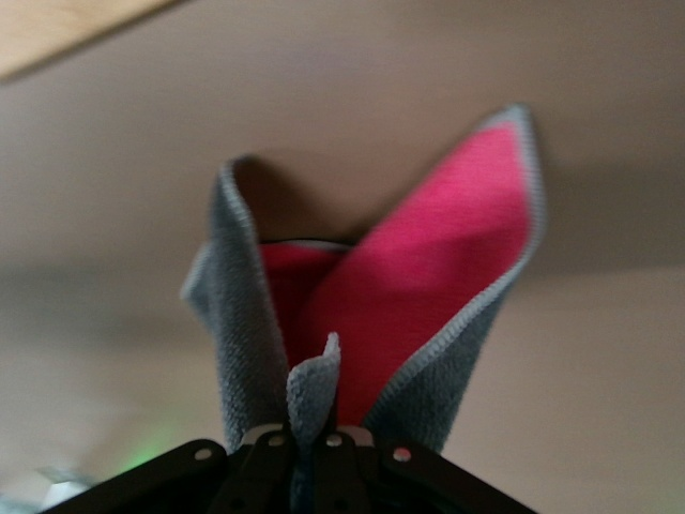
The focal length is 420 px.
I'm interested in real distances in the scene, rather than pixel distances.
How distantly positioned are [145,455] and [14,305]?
280 millimetres

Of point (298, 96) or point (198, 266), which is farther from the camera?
point (198, 266)

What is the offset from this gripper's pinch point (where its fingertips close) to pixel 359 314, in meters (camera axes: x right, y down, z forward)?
(0.017, -0.033, 0.036)

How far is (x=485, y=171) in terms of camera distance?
16.8 cm

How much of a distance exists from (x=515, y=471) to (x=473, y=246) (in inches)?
10.18

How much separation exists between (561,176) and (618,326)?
99 mm

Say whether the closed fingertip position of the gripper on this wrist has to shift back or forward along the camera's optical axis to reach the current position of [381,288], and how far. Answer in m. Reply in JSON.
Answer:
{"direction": "forward", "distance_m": 0.031}

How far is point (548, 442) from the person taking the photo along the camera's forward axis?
304 mm

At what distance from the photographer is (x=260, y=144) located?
209mm

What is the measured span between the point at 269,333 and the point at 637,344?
206mm

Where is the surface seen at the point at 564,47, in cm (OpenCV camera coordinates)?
(8.1, -7.8, 15.1)

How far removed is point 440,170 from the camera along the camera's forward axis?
18.0 cm

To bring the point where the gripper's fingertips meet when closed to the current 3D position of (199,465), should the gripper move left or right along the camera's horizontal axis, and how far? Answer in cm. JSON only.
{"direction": "left", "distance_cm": 2.6}

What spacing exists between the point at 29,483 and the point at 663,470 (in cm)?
106.9

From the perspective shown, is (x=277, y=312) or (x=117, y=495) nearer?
(x=117, y=495)

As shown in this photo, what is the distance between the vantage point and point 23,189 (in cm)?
27.8

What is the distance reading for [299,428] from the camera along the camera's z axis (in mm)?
127

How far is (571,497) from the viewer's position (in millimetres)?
343

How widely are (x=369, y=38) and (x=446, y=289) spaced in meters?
0.110

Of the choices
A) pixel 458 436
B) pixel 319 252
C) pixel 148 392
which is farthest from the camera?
pixel 148 392

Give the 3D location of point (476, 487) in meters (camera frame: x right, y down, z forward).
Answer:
(0.031, 0.054, 0.097)

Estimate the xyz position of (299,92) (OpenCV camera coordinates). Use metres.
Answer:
(-0.021, -0.075, 0.187)

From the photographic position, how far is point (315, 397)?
0.408 feet

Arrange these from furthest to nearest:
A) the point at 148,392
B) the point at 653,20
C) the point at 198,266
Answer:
the point at 148,392, the point at 198,266, the point at 653,20

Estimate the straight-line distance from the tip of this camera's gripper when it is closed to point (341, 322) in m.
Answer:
0.049

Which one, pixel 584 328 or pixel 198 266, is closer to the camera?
pixel 584 328

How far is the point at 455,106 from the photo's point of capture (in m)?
0.174
